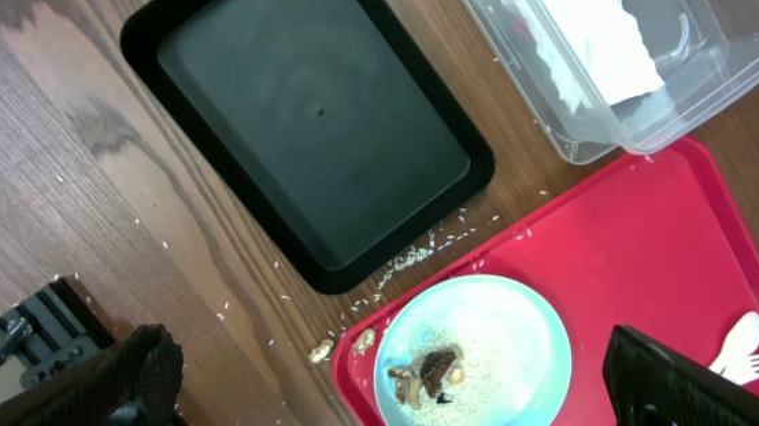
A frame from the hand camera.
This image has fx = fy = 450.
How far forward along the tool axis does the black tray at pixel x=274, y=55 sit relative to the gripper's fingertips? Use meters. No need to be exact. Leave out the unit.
0.33

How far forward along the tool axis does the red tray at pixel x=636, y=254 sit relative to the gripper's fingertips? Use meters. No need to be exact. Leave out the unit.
0.29

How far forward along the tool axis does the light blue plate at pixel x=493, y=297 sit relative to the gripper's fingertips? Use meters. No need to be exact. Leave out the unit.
0.26

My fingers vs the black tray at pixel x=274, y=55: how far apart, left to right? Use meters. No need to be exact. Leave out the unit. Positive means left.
0.10

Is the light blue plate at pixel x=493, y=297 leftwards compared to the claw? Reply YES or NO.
NO.

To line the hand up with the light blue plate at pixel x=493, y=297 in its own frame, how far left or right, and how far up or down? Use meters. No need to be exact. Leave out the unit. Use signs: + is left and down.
(-0.10, 0.20)

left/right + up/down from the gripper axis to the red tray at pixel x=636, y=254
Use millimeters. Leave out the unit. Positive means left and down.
(-240, 175)

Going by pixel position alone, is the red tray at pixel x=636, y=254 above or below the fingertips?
Above.

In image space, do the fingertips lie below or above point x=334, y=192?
Below.

